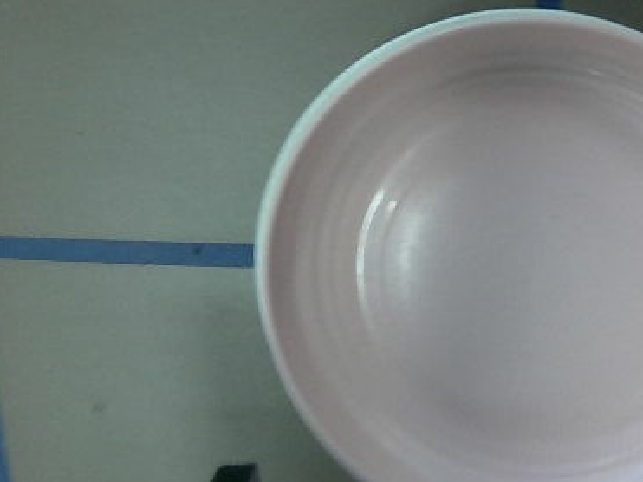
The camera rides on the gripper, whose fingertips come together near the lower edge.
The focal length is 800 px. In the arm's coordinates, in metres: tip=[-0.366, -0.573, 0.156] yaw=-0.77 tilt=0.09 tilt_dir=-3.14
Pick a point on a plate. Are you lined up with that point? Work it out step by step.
Plate: at (541, 278)
Where the gripper would land: (501, 262)
Offset right in the image ≈ 0.016 m
Offset up in the image ≈ -0.007 m
Image right, in the arm's axes = (cos(yaw), sin(yaw)) = (cos(-0.77), sin(-0.77)) = (0.718, -0.696)
Image up, in the arm's axes = (-sin(yaw), cos(yaw)) = (0.696, 0.718)
Move = offset right × image right + offset up × image up = 0.016 × (0.718, -0.696) + (-0.007) × (0.696, 0.718) = (0.007, -0.016) m
Goal = tip + move = (-0.366, -0.573) + (0.007, -0.016) = (-0.359, -0.589) m
Length of the move = √(0.007² + (-0.016)²) = 0.017 m
Lined up (within 0.02 m)? 0.017 < 0.02, so yes
